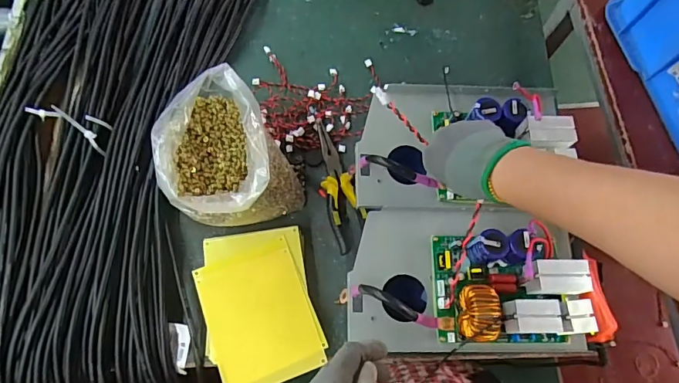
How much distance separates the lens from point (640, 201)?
0.310 metres

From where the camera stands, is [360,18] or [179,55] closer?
[179,55]

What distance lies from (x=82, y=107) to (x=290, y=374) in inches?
17.94

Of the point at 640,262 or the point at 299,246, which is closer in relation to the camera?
the point at 640,262

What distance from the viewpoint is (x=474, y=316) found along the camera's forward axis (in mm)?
474

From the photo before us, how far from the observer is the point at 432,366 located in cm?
68.3

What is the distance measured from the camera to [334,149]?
0.667 metres

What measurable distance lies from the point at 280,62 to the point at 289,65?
0.015m

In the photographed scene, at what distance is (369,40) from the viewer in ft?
2.427

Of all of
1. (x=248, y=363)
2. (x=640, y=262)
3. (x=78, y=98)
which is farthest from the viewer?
(x=78, y=98)

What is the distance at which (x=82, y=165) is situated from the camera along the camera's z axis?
2.054 feet

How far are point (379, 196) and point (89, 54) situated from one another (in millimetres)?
462

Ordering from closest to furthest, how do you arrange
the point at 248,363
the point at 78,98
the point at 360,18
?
1. the point at 248,363
2. the point at 78,98
3. the point at 360,18

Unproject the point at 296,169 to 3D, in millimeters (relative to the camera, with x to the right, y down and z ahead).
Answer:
(-62, -32, 664)

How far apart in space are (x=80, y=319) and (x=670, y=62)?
82.8 cm

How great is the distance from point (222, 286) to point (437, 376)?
31.8 cm

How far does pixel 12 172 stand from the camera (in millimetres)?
604

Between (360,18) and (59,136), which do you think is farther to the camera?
(360,18)

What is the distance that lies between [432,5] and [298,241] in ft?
1.531

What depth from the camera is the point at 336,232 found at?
619 millimetres

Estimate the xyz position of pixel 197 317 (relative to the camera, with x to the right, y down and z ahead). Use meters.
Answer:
(-0.180, 0.159, 0.577)

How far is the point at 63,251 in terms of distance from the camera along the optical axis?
577 millimetres

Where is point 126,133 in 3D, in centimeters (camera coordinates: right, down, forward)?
(-29.7, -8.1, 63.9)
